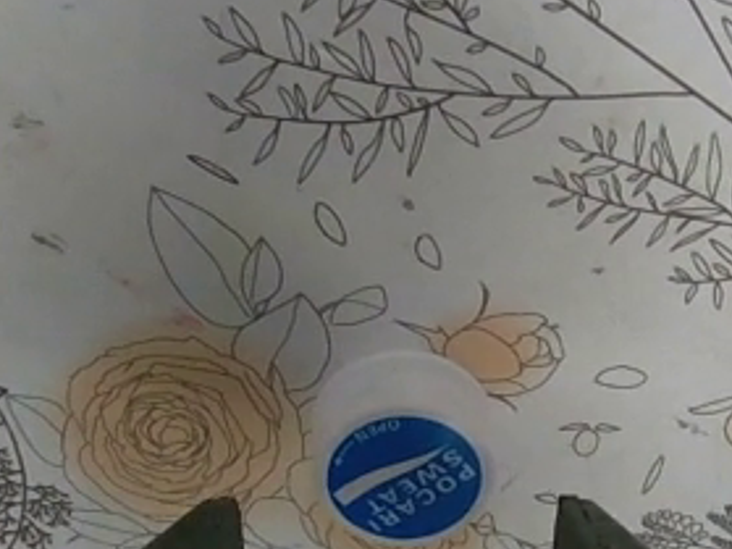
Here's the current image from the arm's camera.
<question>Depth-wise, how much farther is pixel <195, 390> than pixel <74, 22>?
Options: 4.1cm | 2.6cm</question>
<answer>2.6cm</answer>
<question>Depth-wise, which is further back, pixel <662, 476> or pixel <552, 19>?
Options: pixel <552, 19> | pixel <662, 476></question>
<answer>pixel <662, 476></answer>
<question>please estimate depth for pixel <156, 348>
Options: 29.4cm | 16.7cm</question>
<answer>16.7cm</answer>
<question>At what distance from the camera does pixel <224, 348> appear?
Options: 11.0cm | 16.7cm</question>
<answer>16.7cm</answer>
